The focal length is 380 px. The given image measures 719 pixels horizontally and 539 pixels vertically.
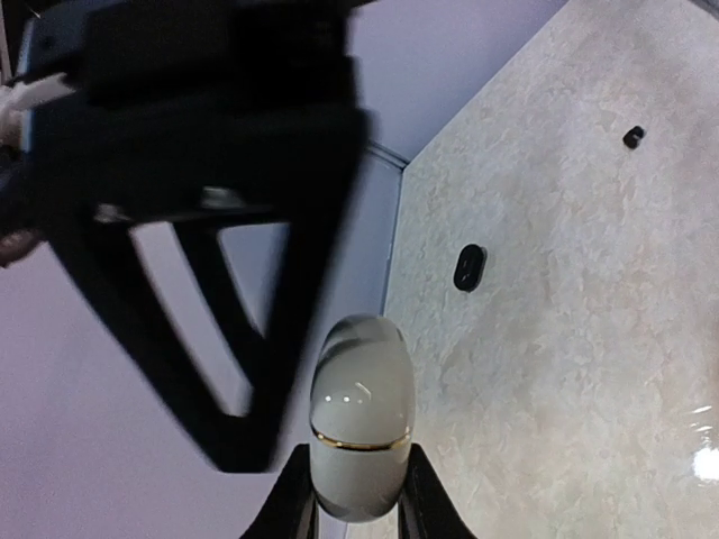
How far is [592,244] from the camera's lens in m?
0.341

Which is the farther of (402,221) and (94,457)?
(402,221)

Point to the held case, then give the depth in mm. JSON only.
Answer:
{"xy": [360, 404], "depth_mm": 71}

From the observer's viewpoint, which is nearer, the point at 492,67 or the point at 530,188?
the point at 530,188

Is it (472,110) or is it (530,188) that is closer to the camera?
(530,188)

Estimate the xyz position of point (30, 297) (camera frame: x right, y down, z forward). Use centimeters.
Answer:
(-53.1, 5.4, 46.6)

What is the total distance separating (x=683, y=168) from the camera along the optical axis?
0.838 ft

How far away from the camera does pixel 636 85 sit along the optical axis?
330 millimetres

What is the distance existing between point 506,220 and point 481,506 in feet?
1.179

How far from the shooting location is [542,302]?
379 millimetres

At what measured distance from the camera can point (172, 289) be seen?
59.9 centimetres

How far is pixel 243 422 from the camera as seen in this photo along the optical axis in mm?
75

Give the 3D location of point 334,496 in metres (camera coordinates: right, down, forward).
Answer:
(-0.005, 0.049, 0.070)

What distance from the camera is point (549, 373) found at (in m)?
0.332

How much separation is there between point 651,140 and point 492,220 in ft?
0.840

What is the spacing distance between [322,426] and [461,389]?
0.416m

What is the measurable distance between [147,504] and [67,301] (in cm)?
34.4

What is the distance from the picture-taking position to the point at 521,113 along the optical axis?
0.541 metres
